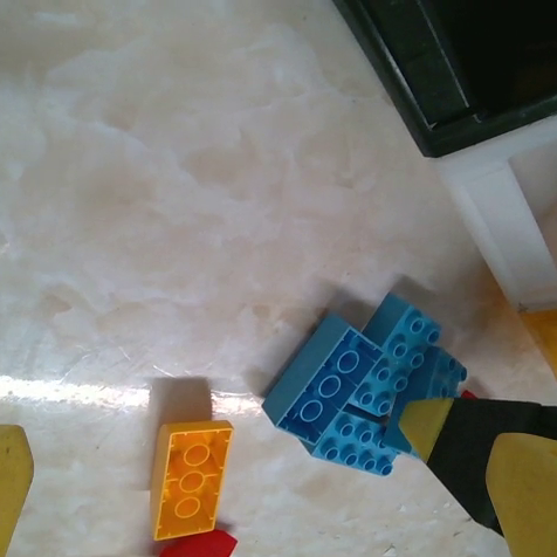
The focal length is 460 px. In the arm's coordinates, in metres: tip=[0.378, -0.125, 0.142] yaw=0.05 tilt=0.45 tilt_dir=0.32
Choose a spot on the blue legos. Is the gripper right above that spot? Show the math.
Blue legos: pixel (365, 393)
Where the gripper would land: (137, 274)
Offset right in the image: about 0.111 m
Offset up in the image: about -0.075 m
Image right, in the arm's axes = (cos(yaw), sin(yaw)) = (cos(0.05), sin(0.05)) = (0.999, 0.050)
Image up, in the arm's axes = (-sin(yaw), cos(yaw)) = (-0.050, 0.999)
Move = offset right * image right + offset up * image up = 0.111 * (0.999, 0.050) + (-0.075) * (-0.050, 0.999) = (0.115, -0.069) m
Goal = tip + move = (0.378, -0.125) + (0.115, -0.069) = (0.493, -0.194) m
Length of the move = sqrt(0.115^2 + (-0.069)^2) = 0.134 m
Lined up (within 0.02 m)? 0.134 >= 0.02, so no
